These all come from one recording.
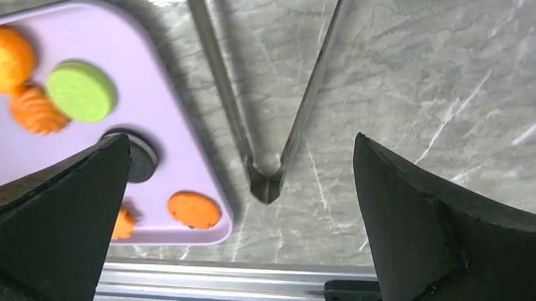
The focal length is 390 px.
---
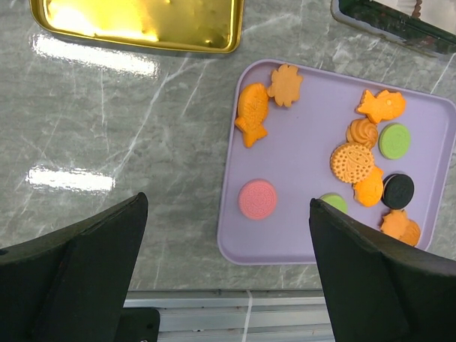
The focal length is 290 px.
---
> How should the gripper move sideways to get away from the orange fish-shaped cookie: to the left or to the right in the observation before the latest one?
right
